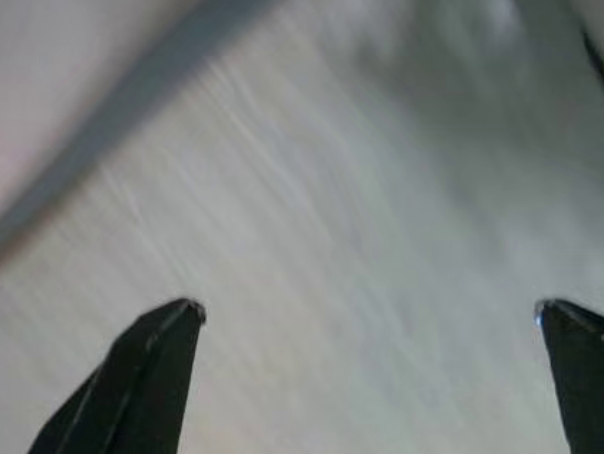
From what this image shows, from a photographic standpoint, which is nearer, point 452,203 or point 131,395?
point 131,395

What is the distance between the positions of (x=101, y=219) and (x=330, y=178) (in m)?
0.239

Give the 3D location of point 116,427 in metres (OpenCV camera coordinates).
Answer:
(-0.023, 0.025, 0.076)

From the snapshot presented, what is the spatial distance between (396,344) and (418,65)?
0.264 metres

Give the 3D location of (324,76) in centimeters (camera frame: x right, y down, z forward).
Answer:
(2.0, -12.6, 48.5)

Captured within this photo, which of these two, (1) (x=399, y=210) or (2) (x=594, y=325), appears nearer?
(2) (x=594, y=325)

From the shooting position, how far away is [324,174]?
51.8 centimetres

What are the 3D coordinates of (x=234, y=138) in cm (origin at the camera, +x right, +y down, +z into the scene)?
(-6.0, -8.0, 52.5)

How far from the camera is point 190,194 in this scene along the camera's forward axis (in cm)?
55.7

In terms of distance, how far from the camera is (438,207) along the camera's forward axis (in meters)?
0.506

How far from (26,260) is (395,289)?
1.292ft

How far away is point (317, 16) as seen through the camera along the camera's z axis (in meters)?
0.465

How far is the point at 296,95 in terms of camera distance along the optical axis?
1.631ft

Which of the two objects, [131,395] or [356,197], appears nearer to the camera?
[131,395]

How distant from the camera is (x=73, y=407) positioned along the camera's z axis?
0.079 m

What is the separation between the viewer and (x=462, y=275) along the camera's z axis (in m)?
0.521

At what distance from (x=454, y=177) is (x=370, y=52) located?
0.126 m

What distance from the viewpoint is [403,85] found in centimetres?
47.4

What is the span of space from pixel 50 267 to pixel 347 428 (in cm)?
36.1

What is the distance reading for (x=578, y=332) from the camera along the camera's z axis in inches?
3.98

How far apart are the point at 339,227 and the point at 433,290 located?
0.345 ft
